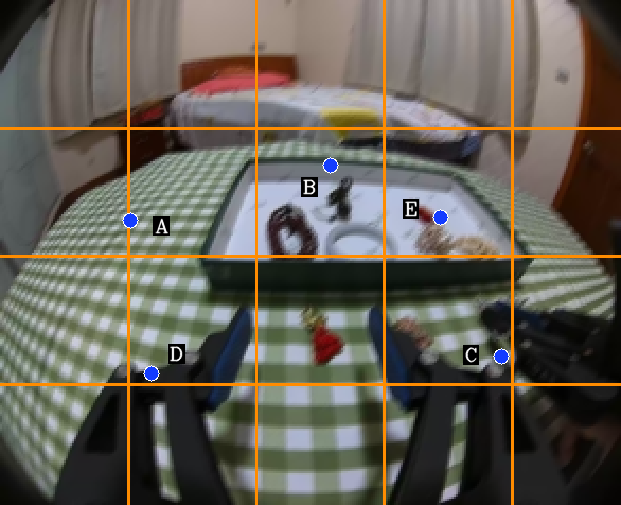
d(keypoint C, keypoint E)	7.8 inches.
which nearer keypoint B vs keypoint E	Keypoint E.
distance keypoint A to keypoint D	11.3 inches.
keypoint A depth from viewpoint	10.3 inches.
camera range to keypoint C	5.4 inches.
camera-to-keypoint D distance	2.6 inches.
